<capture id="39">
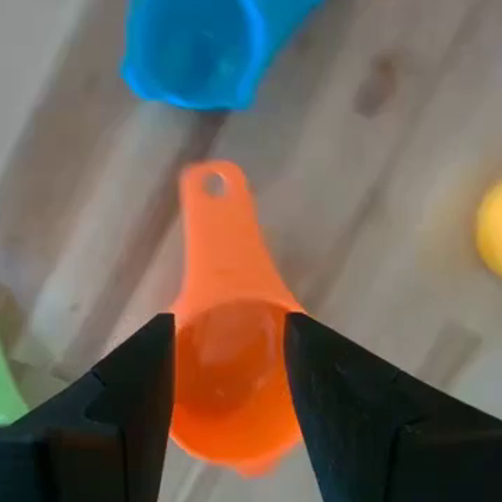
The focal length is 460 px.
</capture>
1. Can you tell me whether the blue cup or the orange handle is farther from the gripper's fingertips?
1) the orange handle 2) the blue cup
2
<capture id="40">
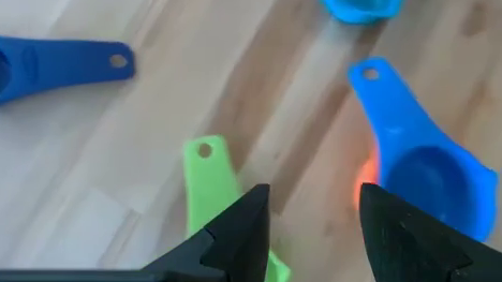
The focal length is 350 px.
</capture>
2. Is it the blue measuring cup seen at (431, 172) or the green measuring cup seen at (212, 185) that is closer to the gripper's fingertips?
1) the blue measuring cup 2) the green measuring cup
2
